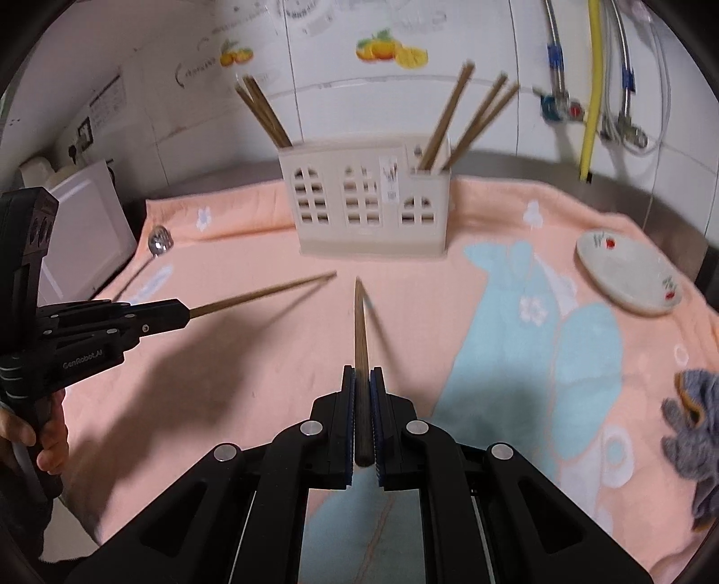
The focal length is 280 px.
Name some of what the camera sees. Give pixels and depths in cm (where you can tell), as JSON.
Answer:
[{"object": "holder", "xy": [369, 202], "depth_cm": 28.9}, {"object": "grey cloth", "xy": [697, 431]}, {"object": "yellow hose", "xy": [593, 90]}]

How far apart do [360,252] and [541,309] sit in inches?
8.64

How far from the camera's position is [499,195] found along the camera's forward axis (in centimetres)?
33.9

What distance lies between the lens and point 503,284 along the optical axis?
276 mm

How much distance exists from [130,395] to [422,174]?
0.379 meters

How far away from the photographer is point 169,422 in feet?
0.594

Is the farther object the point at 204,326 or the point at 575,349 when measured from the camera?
the point at 204,326

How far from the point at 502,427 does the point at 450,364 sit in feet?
0.222

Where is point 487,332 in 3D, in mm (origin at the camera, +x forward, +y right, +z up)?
(228, 116, -24)

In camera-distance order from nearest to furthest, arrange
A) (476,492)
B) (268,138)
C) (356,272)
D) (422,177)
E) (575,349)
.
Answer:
(476,492)
(575,349)
(422,177)
(356,272)
(268,138)

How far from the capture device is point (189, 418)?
0.186m

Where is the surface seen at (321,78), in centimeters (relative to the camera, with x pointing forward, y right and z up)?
(29.9, -5.4, 33.0)

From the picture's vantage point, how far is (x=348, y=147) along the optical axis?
24.7cm

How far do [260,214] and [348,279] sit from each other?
21.3 centimetres

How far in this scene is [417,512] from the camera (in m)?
0.127

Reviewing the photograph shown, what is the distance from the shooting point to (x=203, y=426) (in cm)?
18.0

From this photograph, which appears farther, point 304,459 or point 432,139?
point 432,139

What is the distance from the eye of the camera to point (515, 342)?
0.215 m
